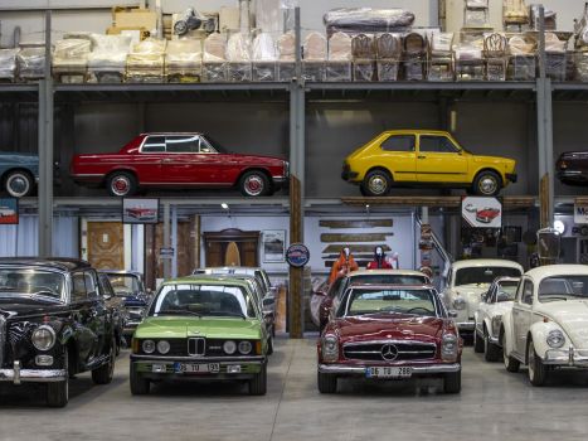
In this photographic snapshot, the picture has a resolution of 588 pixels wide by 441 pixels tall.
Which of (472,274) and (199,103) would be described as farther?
(199,103)

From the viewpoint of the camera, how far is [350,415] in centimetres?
1258

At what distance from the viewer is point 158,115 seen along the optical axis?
31.2 metres

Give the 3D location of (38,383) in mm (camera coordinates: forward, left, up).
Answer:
(13553, 2894, -1846)

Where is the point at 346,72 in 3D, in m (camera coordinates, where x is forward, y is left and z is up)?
(27.19, -1.19, 3.34)

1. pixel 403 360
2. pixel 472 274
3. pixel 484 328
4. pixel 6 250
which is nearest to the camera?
pixel 403 360

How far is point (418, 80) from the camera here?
27.5 metres

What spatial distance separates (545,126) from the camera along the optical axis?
27404 mm

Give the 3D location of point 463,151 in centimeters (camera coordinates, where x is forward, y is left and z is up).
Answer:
(2741, -386, 156)

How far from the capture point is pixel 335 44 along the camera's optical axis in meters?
27.2

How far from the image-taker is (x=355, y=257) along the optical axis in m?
29.9

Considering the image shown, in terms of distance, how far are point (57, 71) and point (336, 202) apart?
7.10m

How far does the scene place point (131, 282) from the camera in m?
23.3

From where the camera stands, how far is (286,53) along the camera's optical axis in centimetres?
2744

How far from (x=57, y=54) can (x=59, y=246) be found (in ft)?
18.6

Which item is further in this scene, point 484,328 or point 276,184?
point 276,184

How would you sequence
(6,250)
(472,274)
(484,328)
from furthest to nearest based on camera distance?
(6,250) → (472,274) → (484,328)

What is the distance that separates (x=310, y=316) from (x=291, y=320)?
154cm

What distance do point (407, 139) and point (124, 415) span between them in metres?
15.7

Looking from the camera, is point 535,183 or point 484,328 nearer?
point 484,328

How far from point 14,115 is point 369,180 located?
10211mm

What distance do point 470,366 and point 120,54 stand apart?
41.9ft

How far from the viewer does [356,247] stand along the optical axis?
98.5 feet
